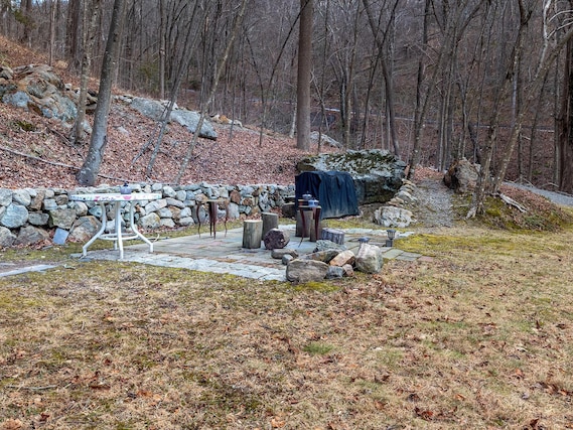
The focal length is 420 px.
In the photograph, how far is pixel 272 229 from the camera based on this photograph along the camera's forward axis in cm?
582

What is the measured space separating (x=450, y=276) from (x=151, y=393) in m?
3.29

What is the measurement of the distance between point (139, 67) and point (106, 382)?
17.1 meters

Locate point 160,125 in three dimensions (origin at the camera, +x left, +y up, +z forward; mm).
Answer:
(3462, 2461, 11486)

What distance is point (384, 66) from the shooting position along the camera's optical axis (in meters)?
12.7

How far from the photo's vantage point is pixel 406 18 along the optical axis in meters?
18.9

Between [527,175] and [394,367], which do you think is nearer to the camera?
[394,367]

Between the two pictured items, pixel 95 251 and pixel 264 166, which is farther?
pixel 264 166

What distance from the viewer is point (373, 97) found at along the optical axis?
2429 cm

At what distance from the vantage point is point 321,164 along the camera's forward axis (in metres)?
11.4

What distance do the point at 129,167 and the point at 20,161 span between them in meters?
2.24

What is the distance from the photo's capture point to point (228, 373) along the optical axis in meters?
2.14

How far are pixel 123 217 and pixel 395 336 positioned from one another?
5.03 meters

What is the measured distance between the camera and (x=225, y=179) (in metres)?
9.88

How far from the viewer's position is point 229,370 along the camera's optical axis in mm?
2174

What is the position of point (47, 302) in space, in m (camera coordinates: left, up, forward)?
(1.76, -0.65, 3.05)

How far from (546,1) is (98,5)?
874 centimetres

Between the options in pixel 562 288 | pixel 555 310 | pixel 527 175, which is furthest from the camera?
pixel 527 175

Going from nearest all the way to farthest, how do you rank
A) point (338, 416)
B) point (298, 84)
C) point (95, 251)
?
point (338, 416)
point (95, 251)
point (298, 84)

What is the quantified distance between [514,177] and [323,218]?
15.3 metres

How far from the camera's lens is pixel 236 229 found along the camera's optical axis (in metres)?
7.52

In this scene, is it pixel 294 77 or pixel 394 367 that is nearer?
pixel 394 367

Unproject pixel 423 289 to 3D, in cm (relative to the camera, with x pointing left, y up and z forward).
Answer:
(-122, -66, 379)
